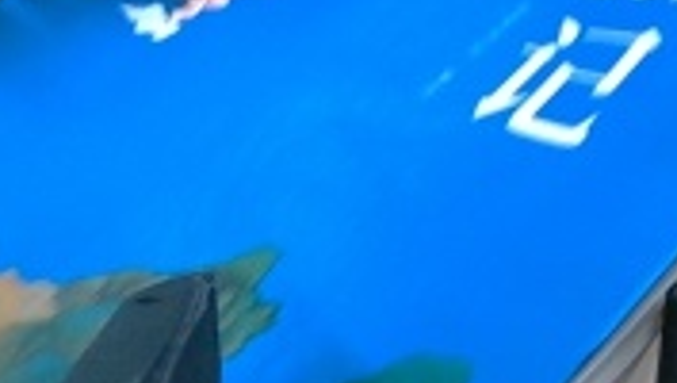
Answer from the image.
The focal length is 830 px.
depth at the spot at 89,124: 6.3 inches
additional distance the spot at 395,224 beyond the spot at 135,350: 1.2 inches
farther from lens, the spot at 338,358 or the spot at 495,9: the spot at 495,9
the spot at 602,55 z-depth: 5.3 inches
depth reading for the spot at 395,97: 5.6 inches
